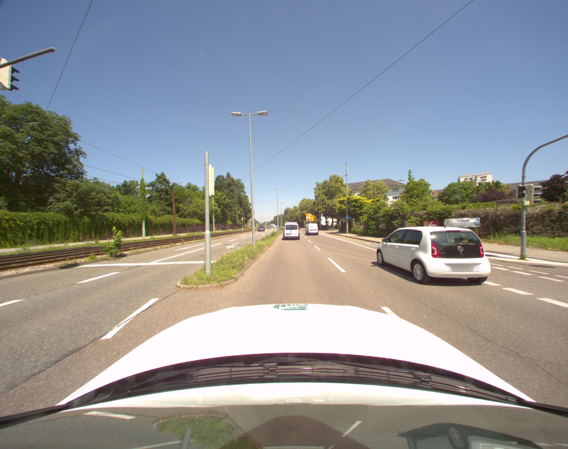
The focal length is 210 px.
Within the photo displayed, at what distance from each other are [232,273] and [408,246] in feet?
16.9

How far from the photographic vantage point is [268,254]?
11.2m

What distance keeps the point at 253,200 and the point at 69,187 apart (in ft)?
71.5

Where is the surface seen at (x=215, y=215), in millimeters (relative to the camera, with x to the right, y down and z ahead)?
(-22614, -2277, 66339)

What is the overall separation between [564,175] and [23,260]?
8662 centimetres

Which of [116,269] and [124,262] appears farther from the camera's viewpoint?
[124,262]

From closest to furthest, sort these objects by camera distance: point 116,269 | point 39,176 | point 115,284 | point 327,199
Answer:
point 115,284
point 116,269
point 39,176
point 327,199

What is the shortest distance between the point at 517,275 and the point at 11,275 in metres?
16.2

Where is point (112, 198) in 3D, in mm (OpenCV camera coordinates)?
(-25089, -3429, 30466)

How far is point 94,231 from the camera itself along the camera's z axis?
24.7m

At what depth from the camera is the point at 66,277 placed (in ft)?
23.6

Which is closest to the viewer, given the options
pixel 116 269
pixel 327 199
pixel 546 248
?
pixel 116 269

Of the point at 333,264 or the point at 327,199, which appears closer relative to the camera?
the point at 333,264

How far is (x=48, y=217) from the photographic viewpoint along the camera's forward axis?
65.2ft

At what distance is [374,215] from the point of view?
80.2ft

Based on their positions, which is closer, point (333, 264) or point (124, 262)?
point (333, 264)

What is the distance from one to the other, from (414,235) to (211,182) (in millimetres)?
5964

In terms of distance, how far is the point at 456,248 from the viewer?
477cm

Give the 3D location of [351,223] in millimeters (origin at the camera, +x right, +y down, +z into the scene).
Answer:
(9892, 36, 33029)

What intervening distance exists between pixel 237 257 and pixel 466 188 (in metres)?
74.1

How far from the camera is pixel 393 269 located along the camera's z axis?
7206mm

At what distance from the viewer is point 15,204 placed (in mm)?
20578

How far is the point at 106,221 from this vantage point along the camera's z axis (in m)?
26.1
